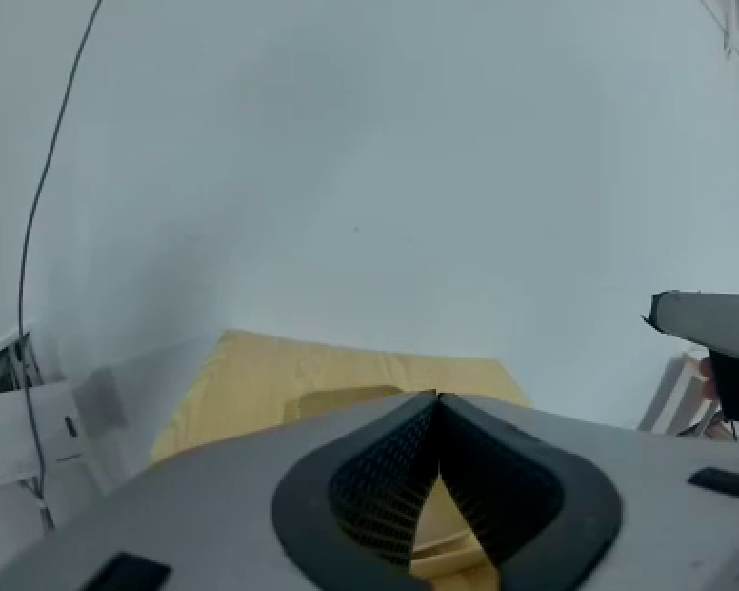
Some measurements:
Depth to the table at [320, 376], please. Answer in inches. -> 20.0 inches.
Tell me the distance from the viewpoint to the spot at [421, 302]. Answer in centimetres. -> 57.3 centimetres.
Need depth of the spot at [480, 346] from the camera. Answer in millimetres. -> 628 millimetres.
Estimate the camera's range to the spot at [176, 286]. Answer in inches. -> 20.9 inches.
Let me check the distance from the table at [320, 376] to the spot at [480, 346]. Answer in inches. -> 14.0 inches.
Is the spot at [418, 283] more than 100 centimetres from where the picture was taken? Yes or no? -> No.
